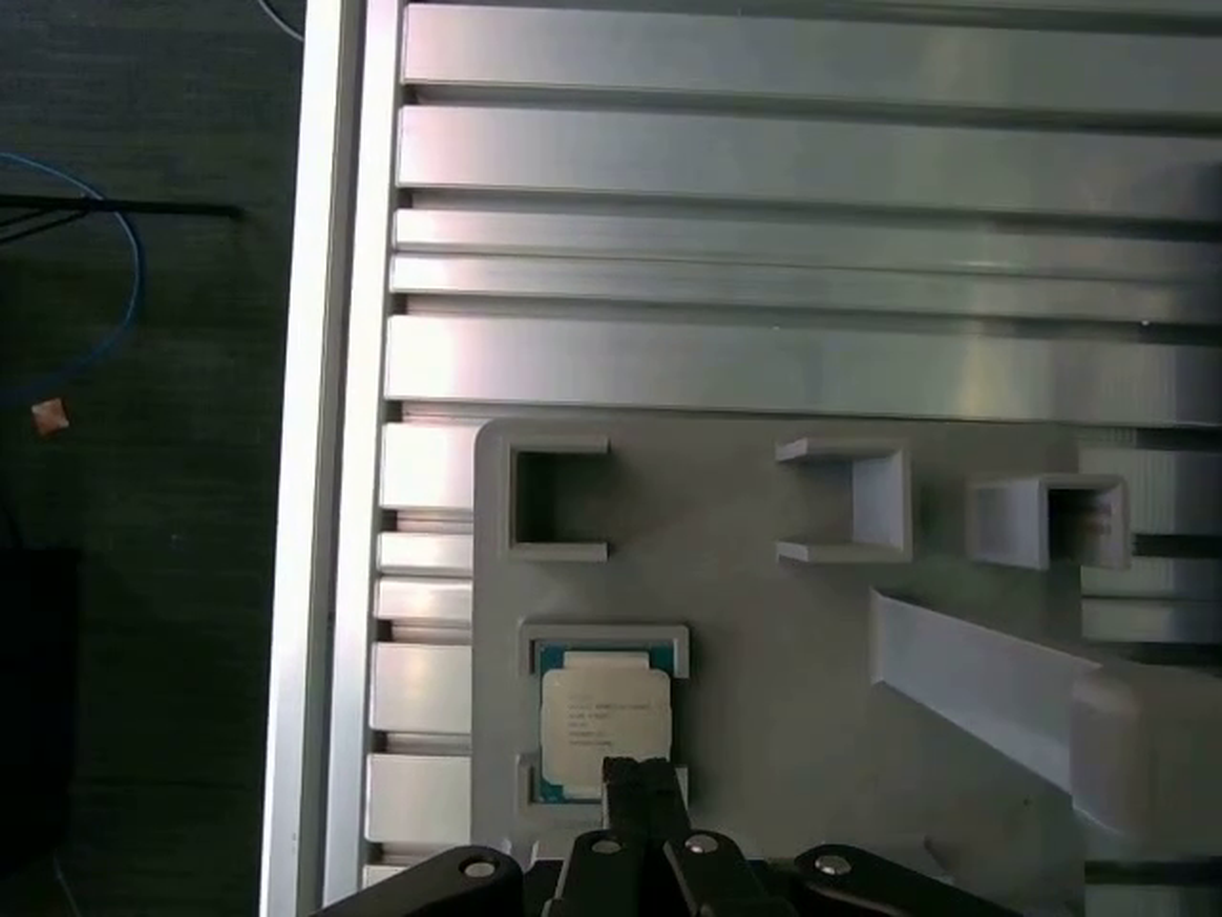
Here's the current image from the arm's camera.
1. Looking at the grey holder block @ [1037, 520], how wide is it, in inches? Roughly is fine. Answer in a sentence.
The breadth of the grey holder block @ [1037, 520] is about 1 inch.
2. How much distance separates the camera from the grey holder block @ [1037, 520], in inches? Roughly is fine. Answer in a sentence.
From the viewpoint of this photo, the grey holder block @ [1037, 520] is 9 inches away.
